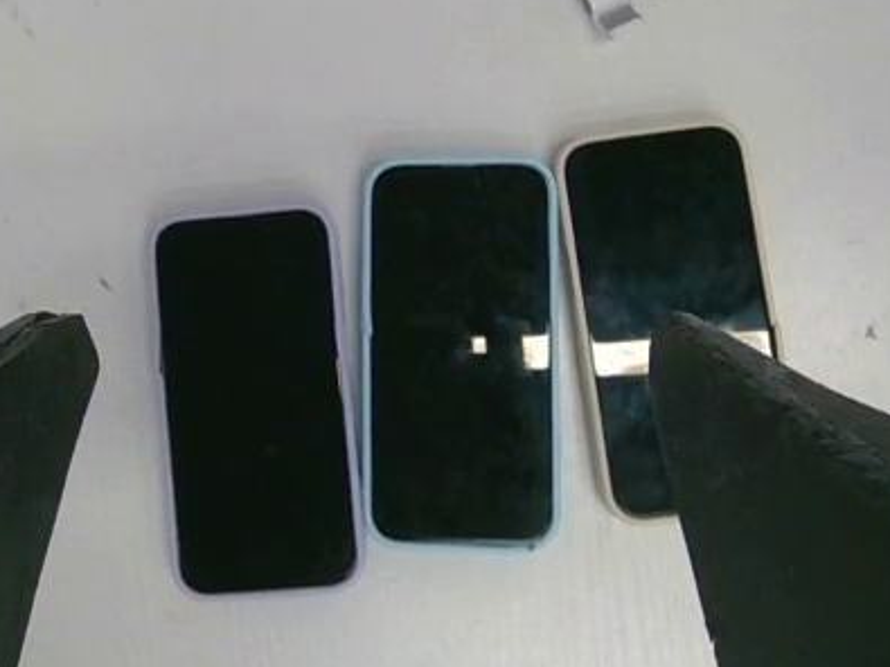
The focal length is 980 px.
Query: how long is the thing, the phone seen at (244, 267)
Report lengths in metres. A rough figure will do.
Result: 0.15 metres
Query: Let's figure out how wide the phone seen at (244, 267) is. Report lengths in metres. A rough figure will do.
Result: 0.07 metres
Query: please estimate depth for the phone seen at (244, 267)
Report lengths in metres. A rough figure will do.
Result: 0.39 metres
